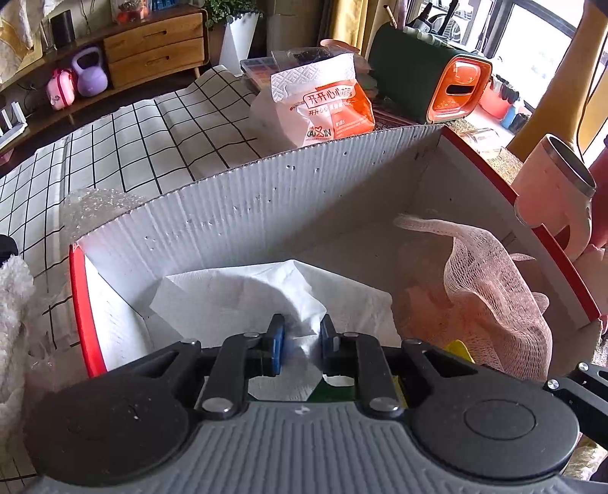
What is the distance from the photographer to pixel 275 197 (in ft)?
0.581

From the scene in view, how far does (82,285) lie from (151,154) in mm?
252

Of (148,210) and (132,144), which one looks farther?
(132,144)

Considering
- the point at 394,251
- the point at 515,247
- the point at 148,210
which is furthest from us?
the point at 394,251

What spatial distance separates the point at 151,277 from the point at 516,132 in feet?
8.957

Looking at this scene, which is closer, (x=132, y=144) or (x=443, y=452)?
(x=443, y=452)

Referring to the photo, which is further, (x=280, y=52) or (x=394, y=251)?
(x=280, y=52)

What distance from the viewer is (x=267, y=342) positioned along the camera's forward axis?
0.095 meters

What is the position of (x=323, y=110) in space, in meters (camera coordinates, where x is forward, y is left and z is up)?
(0.266, -0.023, 0.146)

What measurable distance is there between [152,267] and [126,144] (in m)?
0.256

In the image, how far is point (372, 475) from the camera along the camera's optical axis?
0.145 ft

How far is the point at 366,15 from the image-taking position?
3.549 ft

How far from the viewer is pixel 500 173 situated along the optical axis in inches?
14.33

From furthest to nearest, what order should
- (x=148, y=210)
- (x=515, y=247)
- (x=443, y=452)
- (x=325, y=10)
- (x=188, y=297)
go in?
1. (x=325, y=10)
2. (x=515, y=247)
3. (x=188, y=297)
4. (x=148, y=210)
5. (x=443, y=452)

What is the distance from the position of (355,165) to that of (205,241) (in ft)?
0.376

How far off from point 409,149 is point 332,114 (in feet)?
0.337

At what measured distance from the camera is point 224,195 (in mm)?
154

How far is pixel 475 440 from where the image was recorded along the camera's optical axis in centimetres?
4.6

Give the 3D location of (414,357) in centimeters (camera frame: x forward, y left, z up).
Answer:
(7.9, -3.5, -3.2)

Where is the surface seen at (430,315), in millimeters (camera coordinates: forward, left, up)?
(177, -88, -42)

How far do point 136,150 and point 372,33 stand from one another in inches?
59.42

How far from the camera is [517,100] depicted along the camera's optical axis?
161.5 centimetres

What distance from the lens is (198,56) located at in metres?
1.168
